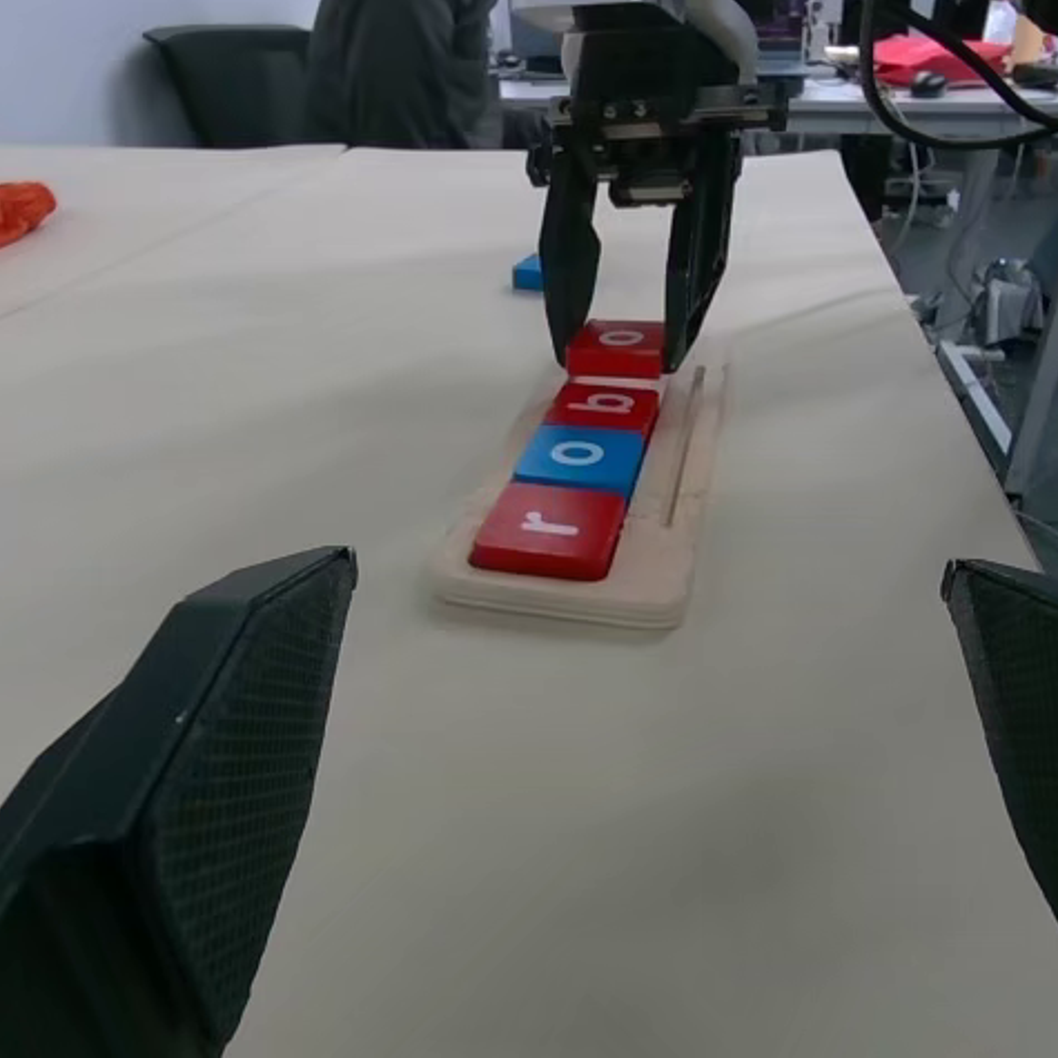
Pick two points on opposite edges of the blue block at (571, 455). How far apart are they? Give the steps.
Actual span ≈ 3.1 cm
Edge pixels: (526, 448), (640, 467)
Span in the image = √((640 − 526)² + (467 − 448)²) = 116 px
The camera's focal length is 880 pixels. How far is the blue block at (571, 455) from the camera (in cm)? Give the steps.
Depth = focal length × actual span ÷ span in the image = 880 × 3.1 ÷ 116 = 23.5 cm
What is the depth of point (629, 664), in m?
0.175
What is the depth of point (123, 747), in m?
0.061
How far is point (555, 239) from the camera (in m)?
0.281
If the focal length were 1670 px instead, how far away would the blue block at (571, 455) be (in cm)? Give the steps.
Depth = focal length × actual span ÷ span in the image = 1670 × 3.1 ÷ 116 = 44.6 cm
